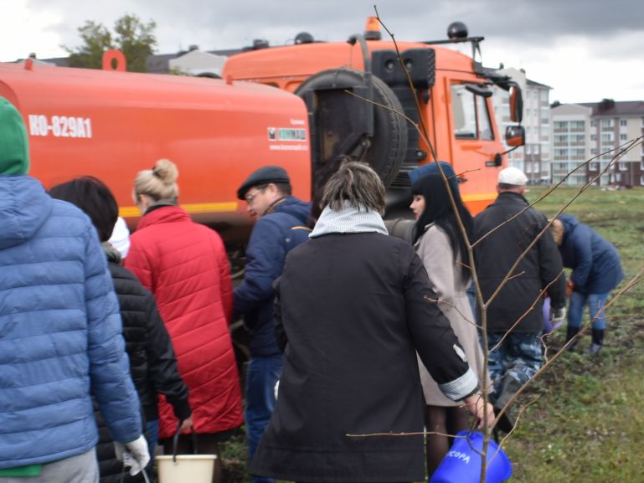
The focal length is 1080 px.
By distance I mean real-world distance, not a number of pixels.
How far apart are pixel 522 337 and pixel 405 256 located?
3.54m

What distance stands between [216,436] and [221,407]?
22 cm

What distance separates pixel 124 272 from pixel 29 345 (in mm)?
1162

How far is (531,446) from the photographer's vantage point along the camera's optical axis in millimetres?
7781

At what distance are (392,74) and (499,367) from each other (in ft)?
10.6

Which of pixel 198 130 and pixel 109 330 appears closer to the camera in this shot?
pixel 109 330

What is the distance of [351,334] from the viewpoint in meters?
4.16

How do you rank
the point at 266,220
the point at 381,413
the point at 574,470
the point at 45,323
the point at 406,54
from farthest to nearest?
the point at 406,54
the point at 574,470
the point at 266,220
the point at 381,413
the point at 45,323

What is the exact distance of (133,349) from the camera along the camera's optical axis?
436 centimetres

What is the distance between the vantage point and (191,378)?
580cm

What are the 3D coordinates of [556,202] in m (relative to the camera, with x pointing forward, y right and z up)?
(16.37, 3.57, 0.58)

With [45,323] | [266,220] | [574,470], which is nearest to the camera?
[45,323]

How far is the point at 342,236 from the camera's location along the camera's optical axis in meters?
4.27

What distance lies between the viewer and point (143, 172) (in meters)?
5.77

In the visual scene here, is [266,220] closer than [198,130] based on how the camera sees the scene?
Yes

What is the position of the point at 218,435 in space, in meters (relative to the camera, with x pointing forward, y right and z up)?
(6.00, -0.57, -1.08)

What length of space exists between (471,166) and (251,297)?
4.88 m

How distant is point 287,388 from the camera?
4247 mm

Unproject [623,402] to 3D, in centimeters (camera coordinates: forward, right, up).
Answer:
(904, 257, -137)

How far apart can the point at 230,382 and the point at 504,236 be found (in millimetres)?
2375

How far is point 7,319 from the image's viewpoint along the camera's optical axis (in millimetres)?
3241

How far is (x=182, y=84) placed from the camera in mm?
7843
